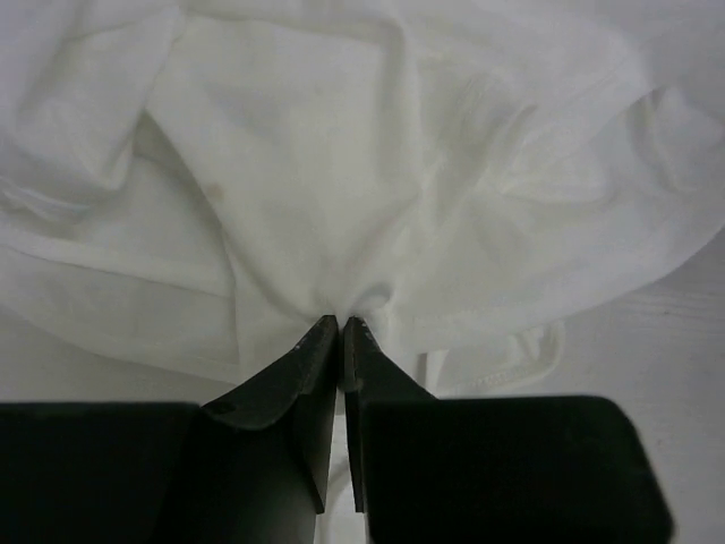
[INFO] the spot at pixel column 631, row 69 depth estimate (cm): 19.2
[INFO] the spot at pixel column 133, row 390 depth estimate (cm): 16.2
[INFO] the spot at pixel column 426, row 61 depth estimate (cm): 17.6
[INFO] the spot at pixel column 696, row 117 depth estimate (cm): 20.0
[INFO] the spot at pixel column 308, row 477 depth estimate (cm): 8.7
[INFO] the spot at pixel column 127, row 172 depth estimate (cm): 16.1
